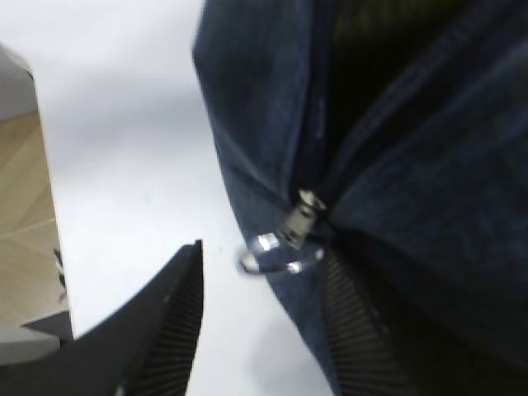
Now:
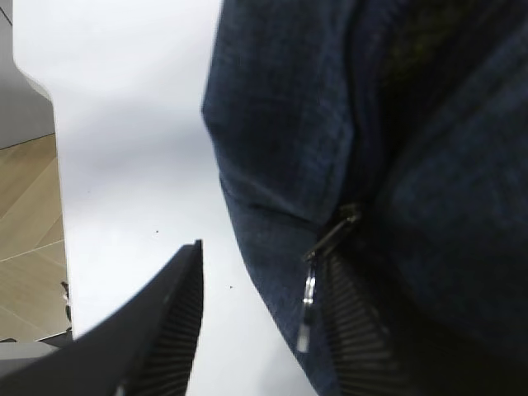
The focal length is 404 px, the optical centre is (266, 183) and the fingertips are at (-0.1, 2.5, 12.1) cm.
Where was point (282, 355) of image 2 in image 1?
[278, 320]
